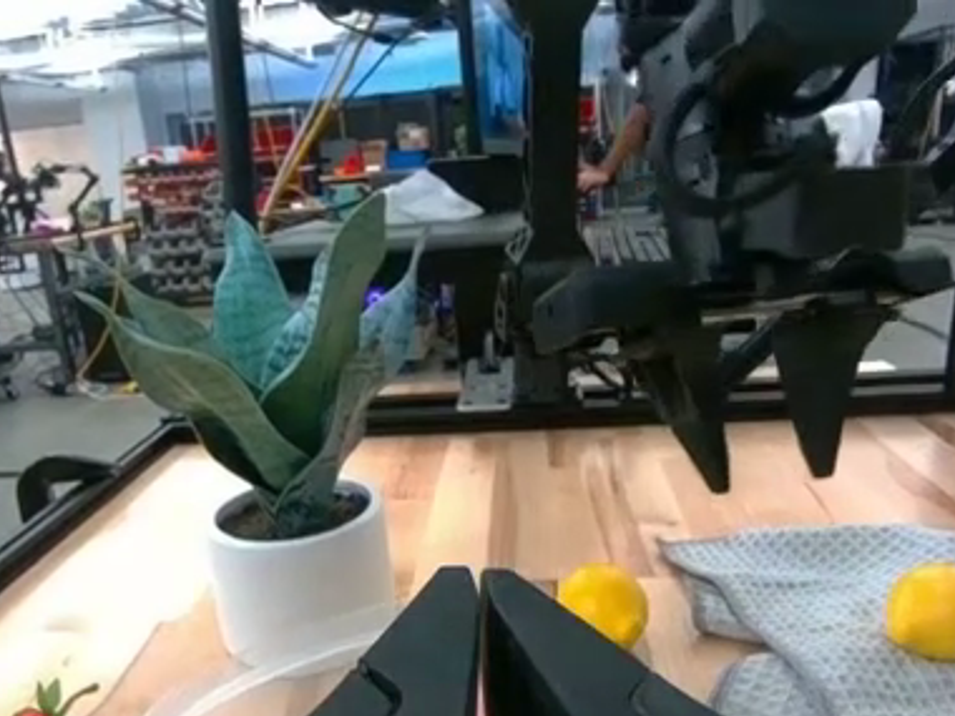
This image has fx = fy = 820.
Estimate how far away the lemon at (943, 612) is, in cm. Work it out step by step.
Actual span ~ 4.2 cm
Edges: (943, 564), (943, 659)
Span in the image = 659 - 564 = 95 px
Distance from the camera = focal length * actual span / span in the image = 820 * 4.2 / 95 = 36.3 cm
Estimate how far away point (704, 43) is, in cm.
33.0
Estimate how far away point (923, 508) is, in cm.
51.7
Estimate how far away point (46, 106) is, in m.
4.594
